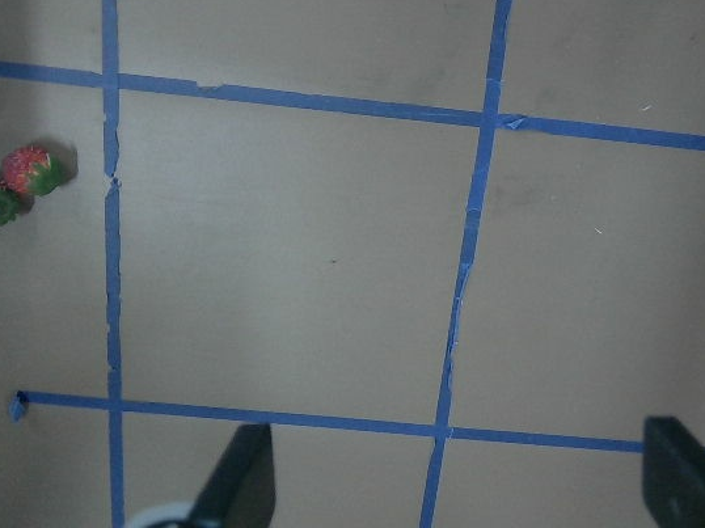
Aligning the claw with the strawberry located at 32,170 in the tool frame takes 24.6 centimeters left and 6.3 centimeters up.
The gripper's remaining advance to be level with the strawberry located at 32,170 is 21.8 centimeters.
